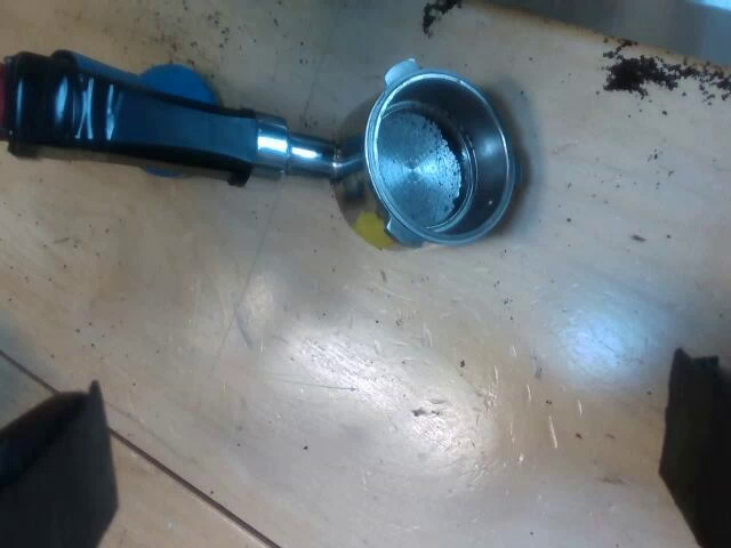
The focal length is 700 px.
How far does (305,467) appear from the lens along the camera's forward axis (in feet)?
0.970

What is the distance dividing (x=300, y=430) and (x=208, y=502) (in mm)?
58

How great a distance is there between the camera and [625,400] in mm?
248

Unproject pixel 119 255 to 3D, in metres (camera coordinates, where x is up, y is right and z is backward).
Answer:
(0.015, -0.124, -0.341)

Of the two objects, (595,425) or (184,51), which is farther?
(184,51)

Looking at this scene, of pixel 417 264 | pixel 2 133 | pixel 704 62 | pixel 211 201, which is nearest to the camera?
pixel 2 133

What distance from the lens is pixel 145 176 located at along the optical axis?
33.6cm

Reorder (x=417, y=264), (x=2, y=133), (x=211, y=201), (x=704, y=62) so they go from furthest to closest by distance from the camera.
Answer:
(x=211, y=201)
(x=417, y=264)
(x=704, y=62)
(x=2, y=133)

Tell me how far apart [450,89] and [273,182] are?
9.6 centimetres

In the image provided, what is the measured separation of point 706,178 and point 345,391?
0.516 ft

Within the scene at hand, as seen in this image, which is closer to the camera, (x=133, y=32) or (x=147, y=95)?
(x=147, y=95)

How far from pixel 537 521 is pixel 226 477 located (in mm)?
136

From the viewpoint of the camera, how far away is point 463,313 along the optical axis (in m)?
0.272

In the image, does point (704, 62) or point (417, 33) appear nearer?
point (704, 62)

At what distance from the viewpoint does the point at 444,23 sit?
0.281 m

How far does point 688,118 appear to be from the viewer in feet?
0.801

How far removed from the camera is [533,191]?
26.4cm

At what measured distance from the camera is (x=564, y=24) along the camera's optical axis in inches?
10.33

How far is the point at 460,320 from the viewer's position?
0.272m

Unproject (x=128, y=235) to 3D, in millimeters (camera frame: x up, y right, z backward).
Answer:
(24, -119, -339)

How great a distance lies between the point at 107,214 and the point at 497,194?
0.197 meters

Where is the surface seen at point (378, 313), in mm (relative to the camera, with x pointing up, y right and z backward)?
(-11, 1, -286)
